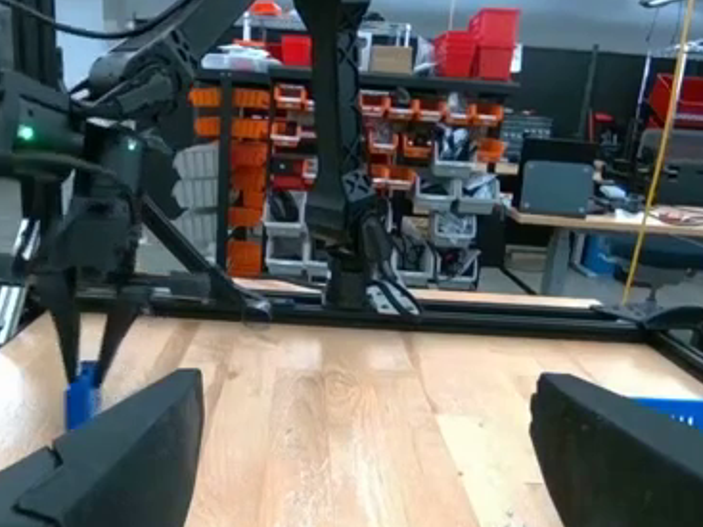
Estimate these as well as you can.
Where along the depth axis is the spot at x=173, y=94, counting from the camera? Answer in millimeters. It's about 497 mm away.
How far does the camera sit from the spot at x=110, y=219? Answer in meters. Estimated at 0.436 m.
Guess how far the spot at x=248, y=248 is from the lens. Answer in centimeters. Looks like 261.2 cm.
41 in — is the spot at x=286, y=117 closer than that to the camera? No.
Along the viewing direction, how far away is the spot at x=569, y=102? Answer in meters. About 4.913 m.
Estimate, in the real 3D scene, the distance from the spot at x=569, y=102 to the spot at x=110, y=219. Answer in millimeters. It comes to 4982 mm.
